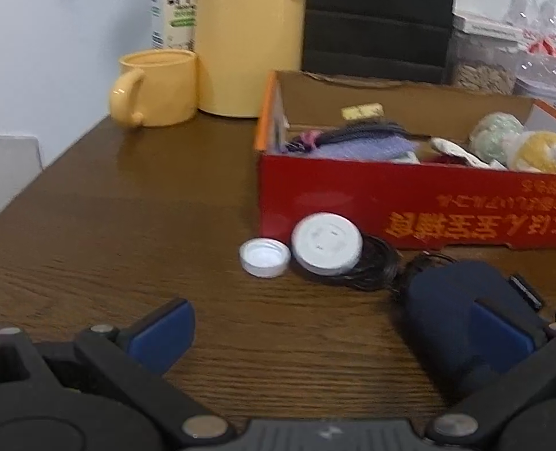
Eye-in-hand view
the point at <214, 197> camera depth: 358mm
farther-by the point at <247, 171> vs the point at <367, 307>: 148mm
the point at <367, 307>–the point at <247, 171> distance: 197mm
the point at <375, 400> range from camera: 196mm
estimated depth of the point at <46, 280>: 262mm
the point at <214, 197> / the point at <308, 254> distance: 130mm
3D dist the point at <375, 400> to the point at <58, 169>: 366mm
